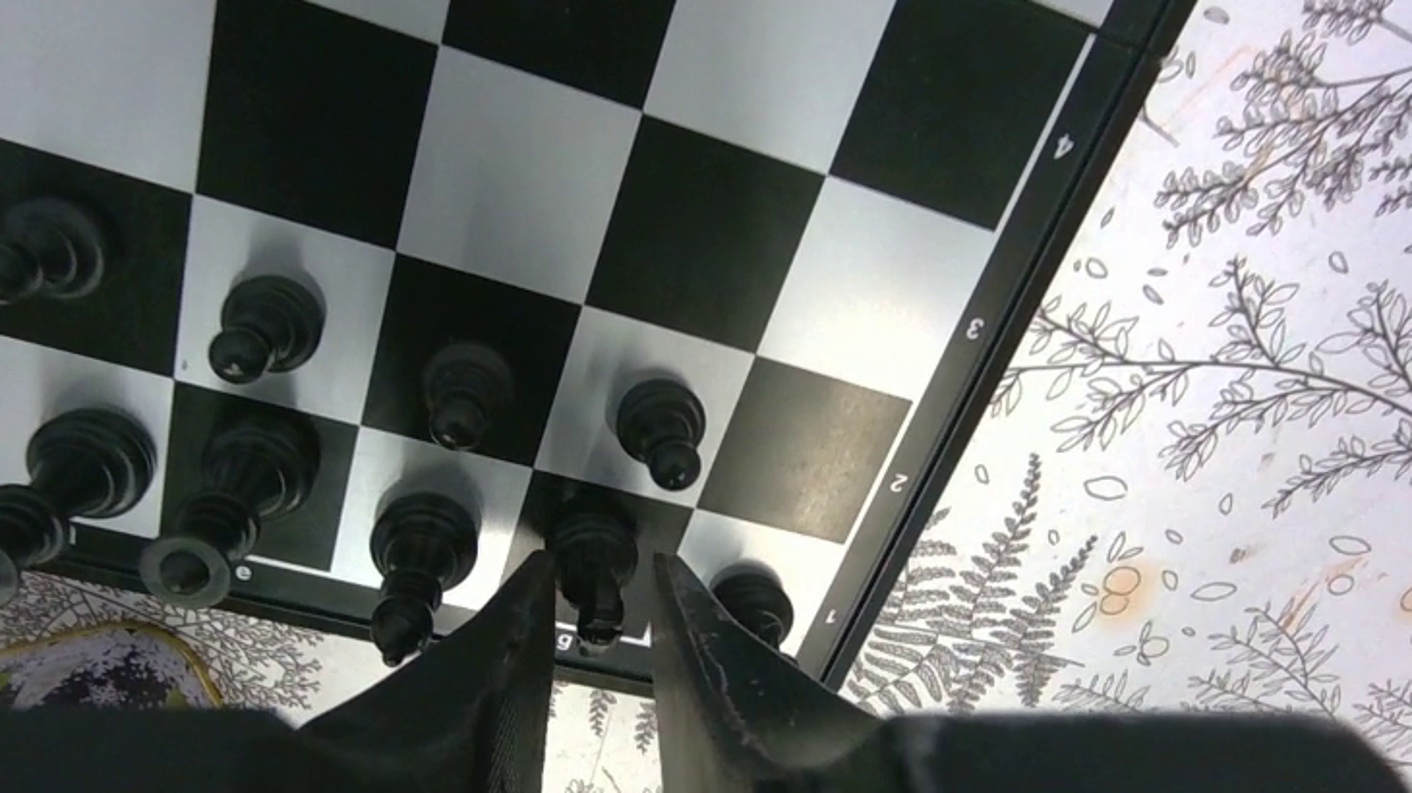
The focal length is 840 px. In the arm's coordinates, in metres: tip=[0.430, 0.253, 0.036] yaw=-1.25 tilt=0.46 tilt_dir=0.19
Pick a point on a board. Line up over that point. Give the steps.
Board: pixel (724, 190)
Where the gripper would land: (604, 561)
Error right in the picture ≈ 0.020 m
Error up in the picture ≈ 0.063 m
Picture right, in the arm's axes = (cos(yaw), sin(yaw)) = (cos(-1.25), sin(-1.25)) = (0.315, -0.949)
Picture up, in the arm's axes = (-sin(yaw), cos(yaw)) = (0.949, 0.315)
Move = error right * picture right + error up * picture up = 0.020 * (0.315, -0.949) + 0.063 * (0.949, 0.315) = (0.066, 0.001) m
Goal = tip + move = (0.430, 0.253) + (0.066, 0.001) = (0.496, 0.254) m
Distance to move = sqrt(0.066^2 + 0.001^2) = 0.066 m
Lined up already (within 0.02 m)? 0.066 >= 0.02, so no
